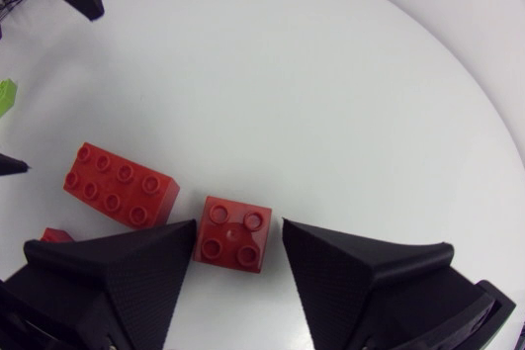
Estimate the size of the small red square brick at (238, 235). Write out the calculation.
Physical size ≈ 3.3 cm
Edge pixels: (199, 228), (266, 241)
Size in the image = √((266 - 199)² + (241 - 228)²) = 68 px
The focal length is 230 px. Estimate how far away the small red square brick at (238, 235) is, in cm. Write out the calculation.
Distance from the camera = focal length × physical size / size in the image = 230 × 3.3 / 68 = 11.2 cm
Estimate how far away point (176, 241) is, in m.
0.098
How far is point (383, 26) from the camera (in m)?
0.207
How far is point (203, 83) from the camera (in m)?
0.148
